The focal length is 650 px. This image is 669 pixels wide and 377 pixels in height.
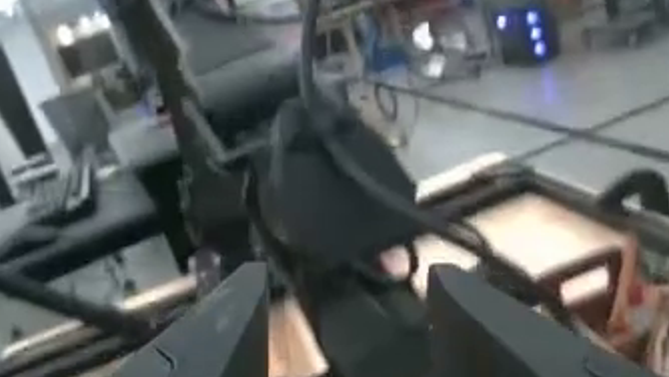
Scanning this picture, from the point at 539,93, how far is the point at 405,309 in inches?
169.79

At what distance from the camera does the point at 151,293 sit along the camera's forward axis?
891 mm

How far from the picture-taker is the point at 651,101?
356.8 centimetres

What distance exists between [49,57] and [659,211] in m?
3.734

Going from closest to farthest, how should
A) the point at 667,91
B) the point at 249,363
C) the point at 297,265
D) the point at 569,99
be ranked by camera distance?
the point at 249,363 → the point at 297,265 → the point at 667,91 → the point at 569,99

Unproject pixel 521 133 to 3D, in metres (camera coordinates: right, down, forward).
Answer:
(1.051, -0.315, 3.768)

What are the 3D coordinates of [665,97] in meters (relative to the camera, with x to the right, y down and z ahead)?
(1.749, -0.486, 3.562)

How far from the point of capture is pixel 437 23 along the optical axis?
17.257ft

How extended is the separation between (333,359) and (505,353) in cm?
26.4

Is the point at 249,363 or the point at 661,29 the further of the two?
the point at 661,29

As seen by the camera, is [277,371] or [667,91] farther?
[667,91]

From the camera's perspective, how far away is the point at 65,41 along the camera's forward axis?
12.204ft

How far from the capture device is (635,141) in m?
3.186

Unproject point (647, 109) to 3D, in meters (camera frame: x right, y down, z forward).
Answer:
(1.639, -0.419, 3.529)

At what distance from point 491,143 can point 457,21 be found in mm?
1820

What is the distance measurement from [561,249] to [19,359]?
2.126ft

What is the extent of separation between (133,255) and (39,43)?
3.075 metres

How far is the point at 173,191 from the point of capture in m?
1.127

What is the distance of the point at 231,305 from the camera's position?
0.087m

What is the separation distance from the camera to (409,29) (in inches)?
209.83

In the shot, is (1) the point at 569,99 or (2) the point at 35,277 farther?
(1) the point at 569,99

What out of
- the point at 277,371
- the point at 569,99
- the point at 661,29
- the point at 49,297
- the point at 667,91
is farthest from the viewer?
the point at 661,29

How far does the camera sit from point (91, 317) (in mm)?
736
